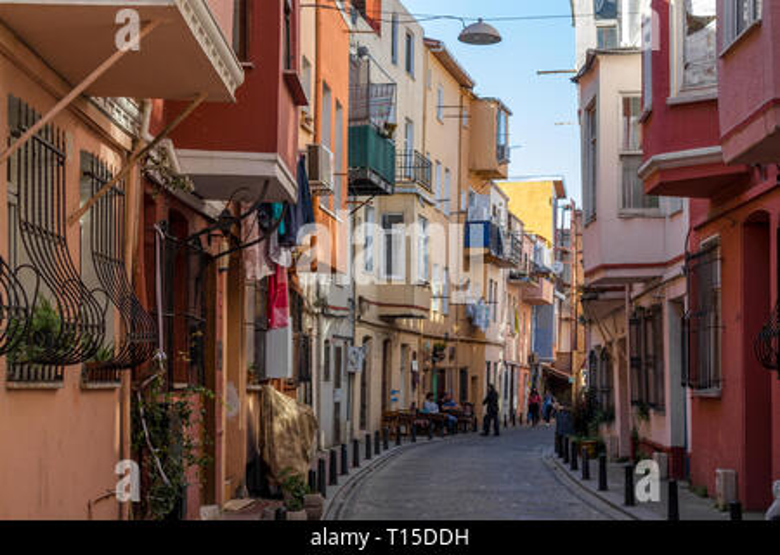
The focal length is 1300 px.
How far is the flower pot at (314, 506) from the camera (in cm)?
1594.5
